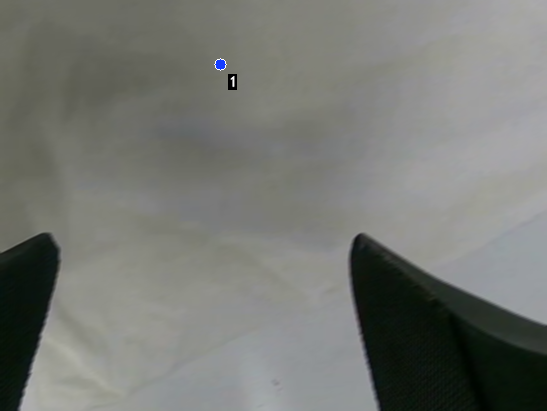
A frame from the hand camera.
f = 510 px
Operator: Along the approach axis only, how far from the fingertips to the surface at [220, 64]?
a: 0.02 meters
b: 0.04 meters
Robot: b
